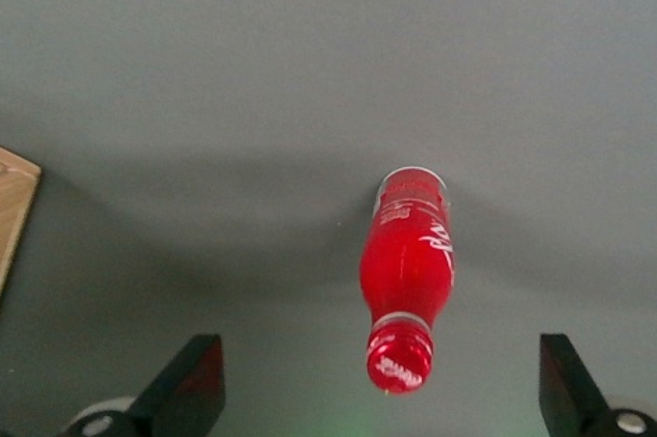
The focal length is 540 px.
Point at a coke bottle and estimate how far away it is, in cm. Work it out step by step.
Pixel: (408, 277)
Endpoints: (359, 281), (453, 281)
Apparent span = 453 - 359 = 94 px
True span: about 4.4 cm
Depth = focal length * true span / apparent span = 540 * 4.4 / 94 = 25.3 cm
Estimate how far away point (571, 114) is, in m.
0.37
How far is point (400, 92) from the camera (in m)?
0.37
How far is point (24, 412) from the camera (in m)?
0.46
